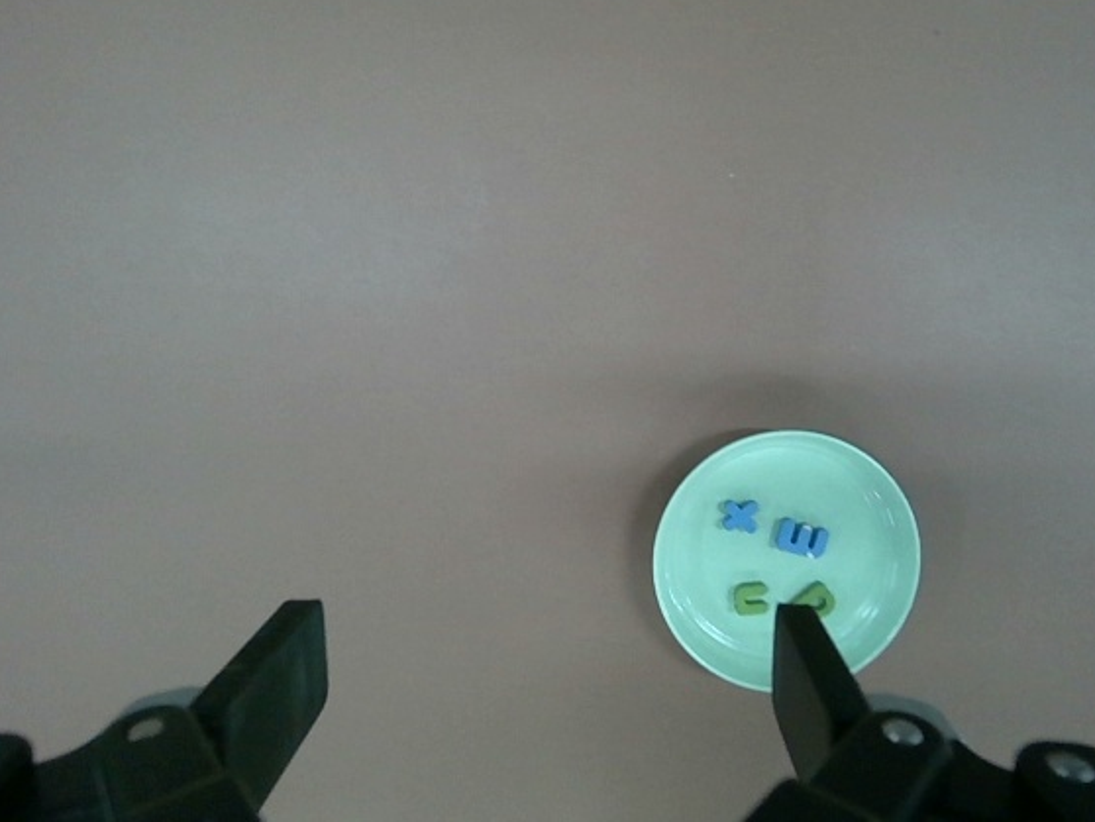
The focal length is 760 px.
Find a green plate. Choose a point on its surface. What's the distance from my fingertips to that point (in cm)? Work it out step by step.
Where the fingertips would meet: at (549, 647), depth ~ 16.4 cm
Green plate: at (723, 575), depth ~ 58.7 cm
Forward = object depth - fingertip depth = 58.7 - 16.4 = 42.3 cm
Right of the fingertips ~ 10.8 cm
Down from the fingertips ~ 10.5 cm
Total distance = sqrt(forward**2 + right**2 + down**2) = sqrt(42.3**2 + 10.8**2 + 10.5**2) = 44.9 cm
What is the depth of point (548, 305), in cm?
57.3
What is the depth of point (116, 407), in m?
0.566
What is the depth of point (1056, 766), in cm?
9.5
